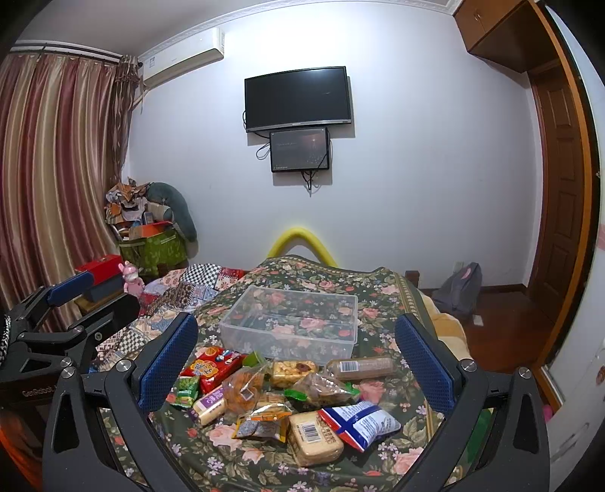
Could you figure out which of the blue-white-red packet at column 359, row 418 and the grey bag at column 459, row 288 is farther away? Farther: the grey bag
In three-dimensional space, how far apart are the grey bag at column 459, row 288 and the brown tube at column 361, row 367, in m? It comes to 1.307 m.
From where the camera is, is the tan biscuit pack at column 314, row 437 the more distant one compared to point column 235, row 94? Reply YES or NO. NO
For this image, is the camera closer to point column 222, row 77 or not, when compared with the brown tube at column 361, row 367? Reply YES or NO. NO
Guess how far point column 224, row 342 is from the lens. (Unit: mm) Roughly 432 mm.
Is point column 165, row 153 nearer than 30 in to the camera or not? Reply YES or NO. NO
